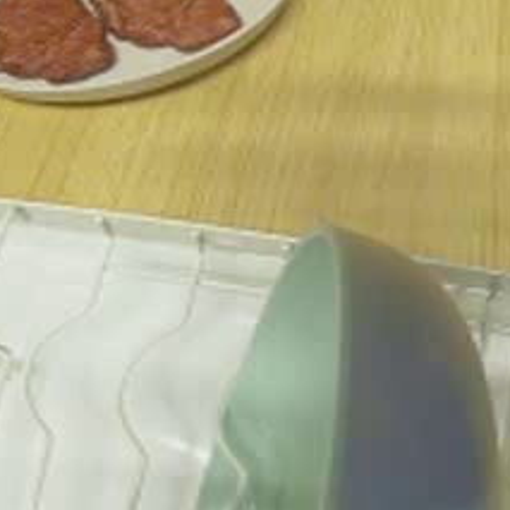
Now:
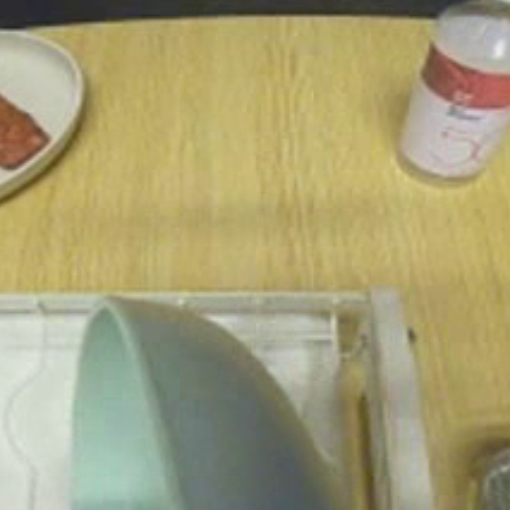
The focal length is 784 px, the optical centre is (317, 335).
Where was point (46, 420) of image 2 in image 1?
[174, 377]
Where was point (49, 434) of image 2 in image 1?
[173, 396]
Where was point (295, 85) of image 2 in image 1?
out of view
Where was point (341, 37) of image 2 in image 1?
out of view
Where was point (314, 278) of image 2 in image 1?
out of view
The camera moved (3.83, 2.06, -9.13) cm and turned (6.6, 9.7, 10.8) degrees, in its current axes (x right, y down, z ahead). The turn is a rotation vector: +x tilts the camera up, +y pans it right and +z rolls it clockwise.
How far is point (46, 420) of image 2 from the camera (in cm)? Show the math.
In image 1: (174, 377)
Lens distortion: too large to triangulate
Depth ≈ 39.2 cm
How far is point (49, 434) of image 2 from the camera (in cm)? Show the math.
In image 1: (173, 396)
Lens distortion: too large to triangulate
Depth ≈ 38.9 cm
